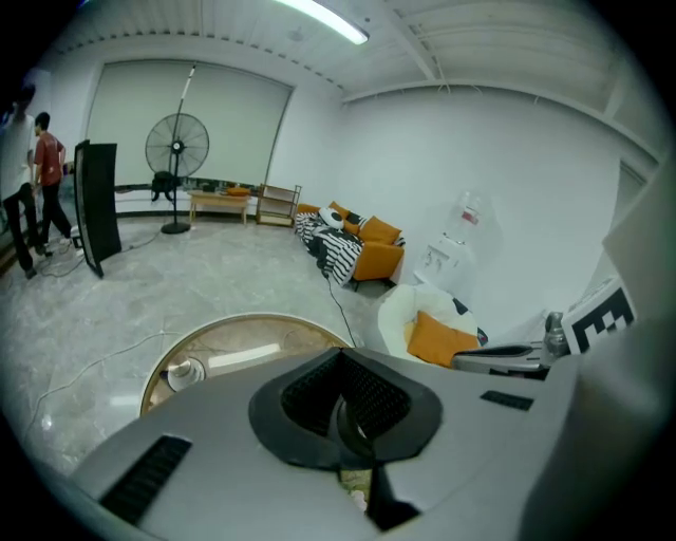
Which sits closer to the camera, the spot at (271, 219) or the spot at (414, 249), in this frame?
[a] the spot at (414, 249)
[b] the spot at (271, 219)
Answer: [a]
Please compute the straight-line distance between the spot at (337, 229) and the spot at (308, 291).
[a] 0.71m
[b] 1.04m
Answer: [b]
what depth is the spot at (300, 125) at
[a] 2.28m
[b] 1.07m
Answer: [a]
